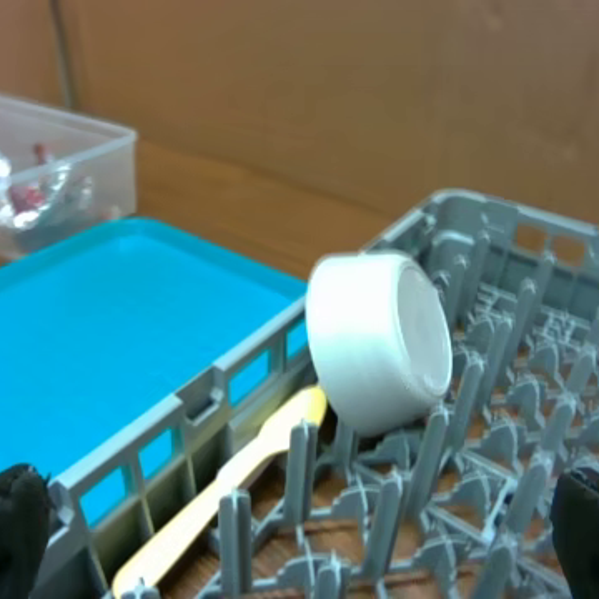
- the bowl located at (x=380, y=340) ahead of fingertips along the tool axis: 181 millimeters.
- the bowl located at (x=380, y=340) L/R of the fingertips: Right.
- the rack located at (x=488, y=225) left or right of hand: Right.
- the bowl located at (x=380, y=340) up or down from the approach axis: Down.
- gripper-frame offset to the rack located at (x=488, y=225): Right: 170 millimeters, down: 74 millimeters and forward: 404 millimeters.
